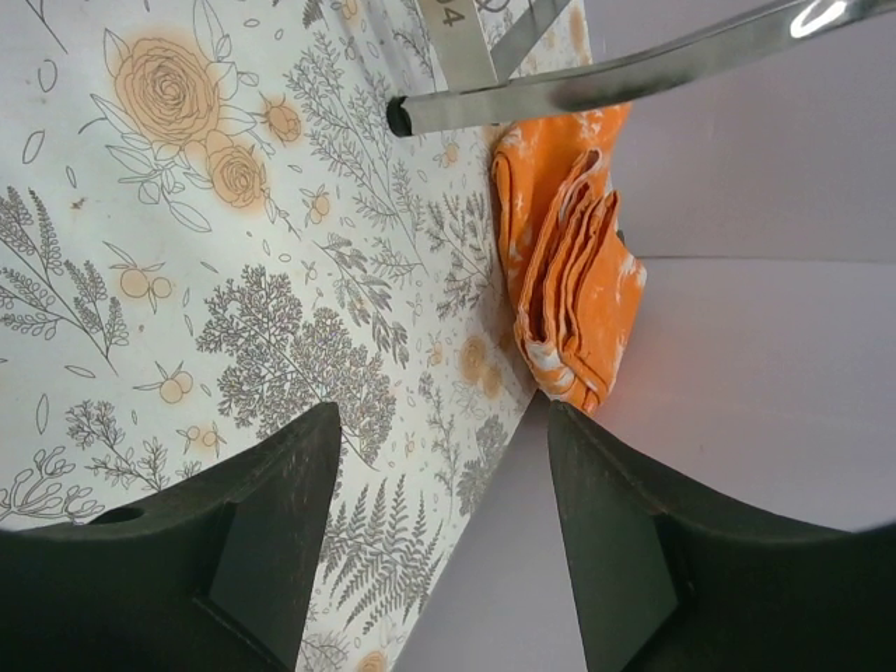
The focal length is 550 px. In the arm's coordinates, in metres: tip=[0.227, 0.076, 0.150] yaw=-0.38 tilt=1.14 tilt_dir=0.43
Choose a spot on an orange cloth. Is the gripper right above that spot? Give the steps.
Orange cloth: at (574, 276)
Where the gripper would land: (163, 359)
Gap right in the image ≈ 0.310 m
Gap up in the image ≈ 0.026 m
Image right, in the arm's axes = (cos(yaw), sin(yaw)) = (cos(-0.38), sin(-0.38)) = (0.929, -0.371)
Image up, in the arm's axes = (-sin(yaw), cos(yaw)) = (0.371, 0.929)
Move = gap right × image right + gap up × image up = 0.310 × (0.929, -0.371) + 0.026 × (0.371, 0.929) = (0.298, -0.091) m
Goal = tip + move = (0.227, 0.076) + (0.298, -0.091) = (0.525, -0.015) m
Length of the move = √(0.298² + (-0.091)²) = 0.312 m
Lined up (within 0.02 m)? 0.312 ≥ 0.02, so no
